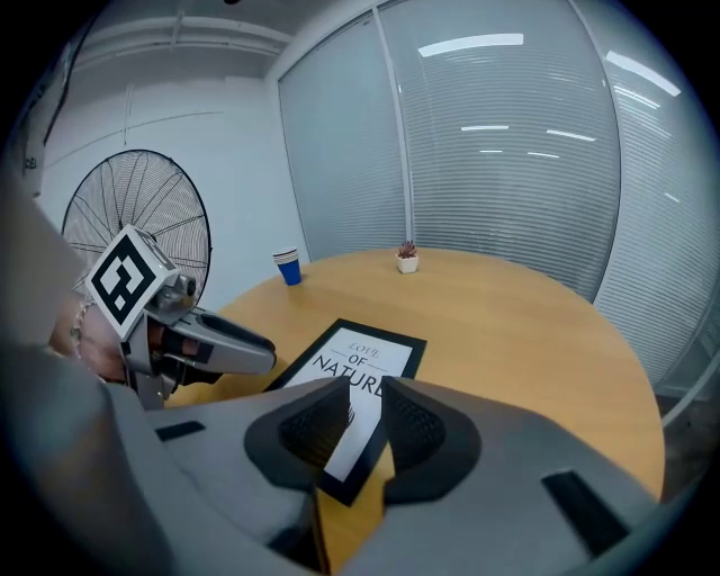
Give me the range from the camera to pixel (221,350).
117 millimeters

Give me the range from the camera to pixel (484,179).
621 millimeters

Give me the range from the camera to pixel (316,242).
1554 millimeters

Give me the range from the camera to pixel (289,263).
464 millimeters

